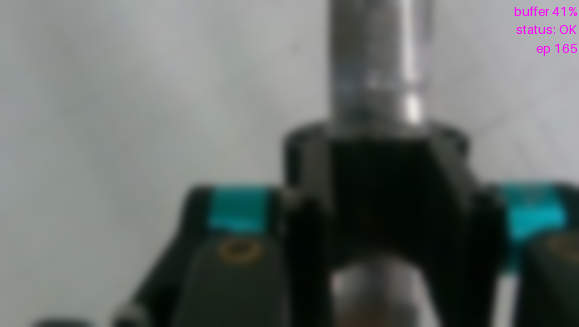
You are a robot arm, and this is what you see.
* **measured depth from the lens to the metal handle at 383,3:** 92 millimeters.
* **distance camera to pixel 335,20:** 95 millimeters.
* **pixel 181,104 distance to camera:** 180 millimeters.
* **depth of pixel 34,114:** 180 millimeters.
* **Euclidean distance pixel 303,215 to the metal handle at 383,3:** 42 millimeters.
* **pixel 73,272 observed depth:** 178 millimeters.
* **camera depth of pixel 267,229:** 82 millimeters.
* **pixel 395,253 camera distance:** 98 millimeters.
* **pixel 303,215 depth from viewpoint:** 75 millimeters.
